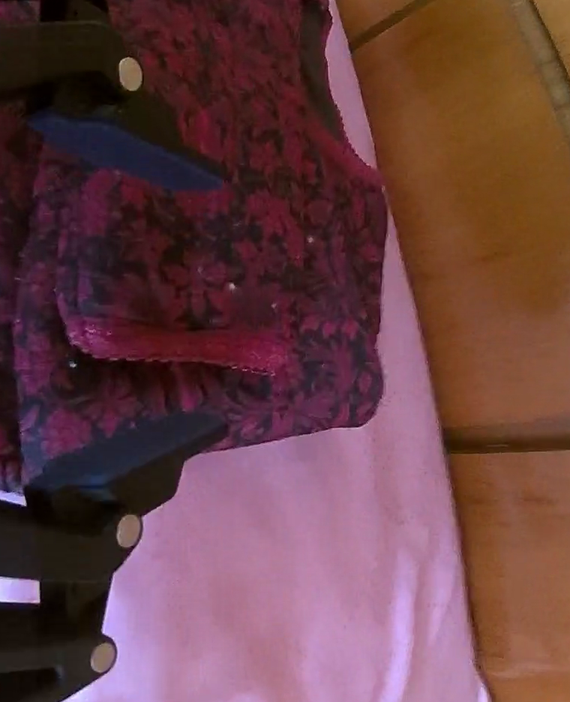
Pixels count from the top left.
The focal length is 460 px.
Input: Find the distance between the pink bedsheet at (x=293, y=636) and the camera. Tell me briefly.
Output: I'd estimate 9.0 inches.
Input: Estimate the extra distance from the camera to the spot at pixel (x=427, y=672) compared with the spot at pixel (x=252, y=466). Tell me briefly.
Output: I'd say 3.0 inches.
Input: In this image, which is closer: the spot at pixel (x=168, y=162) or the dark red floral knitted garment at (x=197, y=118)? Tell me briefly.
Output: The spot at pixel (x=168, y=162) sits closer.
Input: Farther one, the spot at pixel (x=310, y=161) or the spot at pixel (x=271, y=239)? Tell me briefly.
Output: It's the spot at pixel (x=310, y=161).
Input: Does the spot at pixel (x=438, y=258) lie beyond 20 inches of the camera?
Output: no
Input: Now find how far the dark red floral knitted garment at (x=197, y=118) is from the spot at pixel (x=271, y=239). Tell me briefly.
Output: It's about 2.4 inches.
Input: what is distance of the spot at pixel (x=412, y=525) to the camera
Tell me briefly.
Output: Roughly 12.5 inches from the viewpoint.
